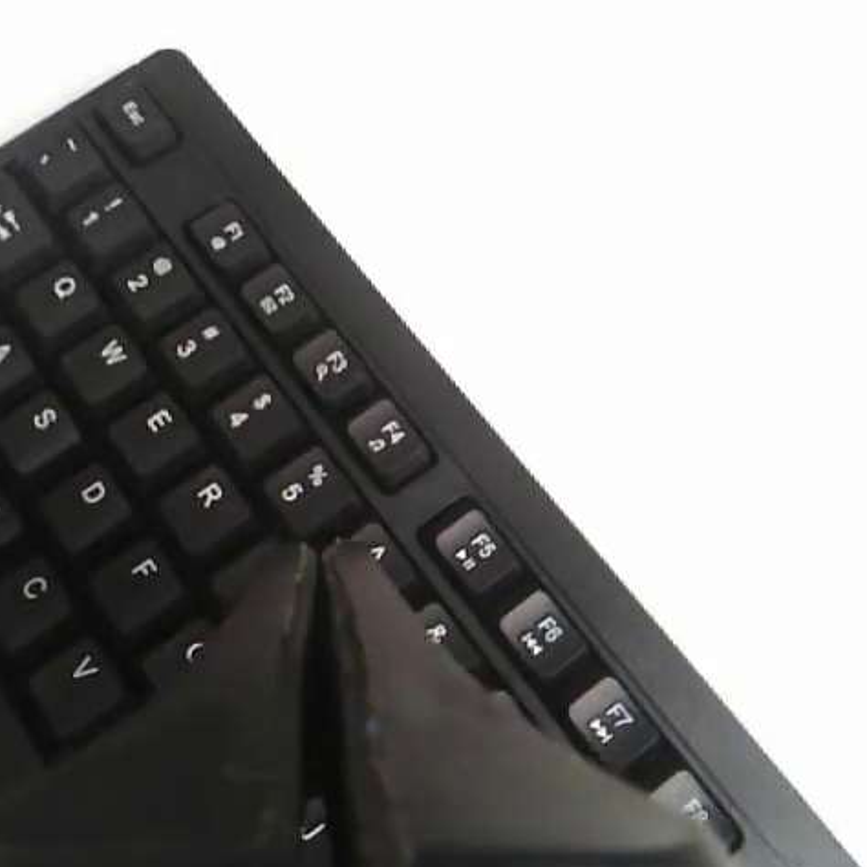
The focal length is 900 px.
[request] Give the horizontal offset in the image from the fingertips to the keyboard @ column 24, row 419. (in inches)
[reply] left 2.3 inches
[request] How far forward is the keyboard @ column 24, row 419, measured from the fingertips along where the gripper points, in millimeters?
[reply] 71 millimeters
